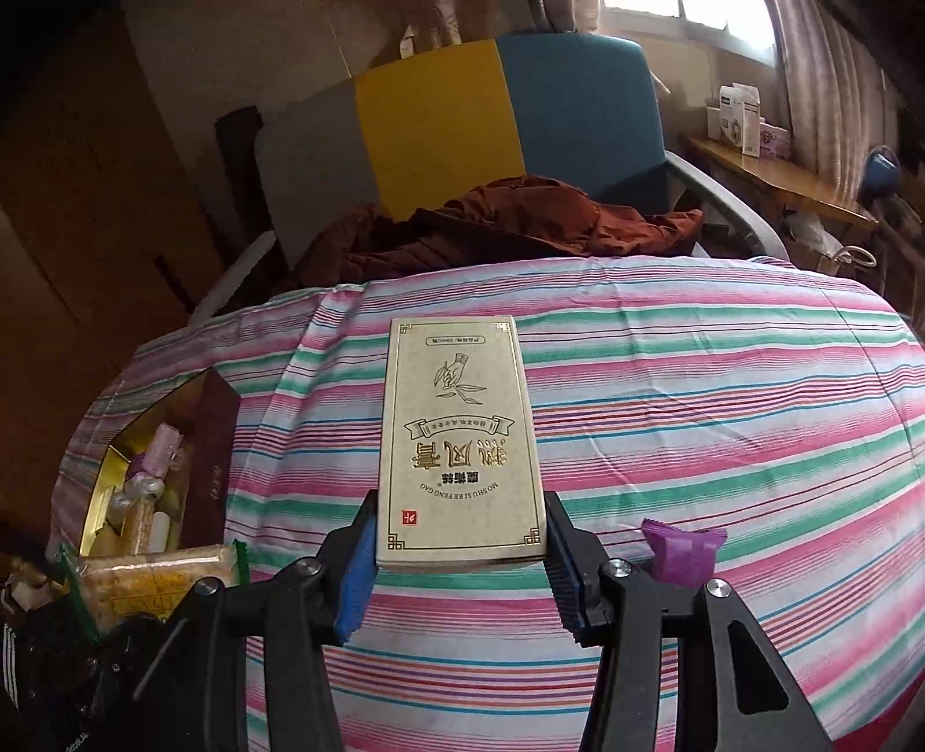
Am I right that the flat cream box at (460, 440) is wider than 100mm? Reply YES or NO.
NO
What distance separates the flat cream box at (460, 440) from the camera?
About 0.117m from the camera.
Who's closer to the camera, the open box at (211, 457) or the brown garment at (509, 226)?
Going with the open box.
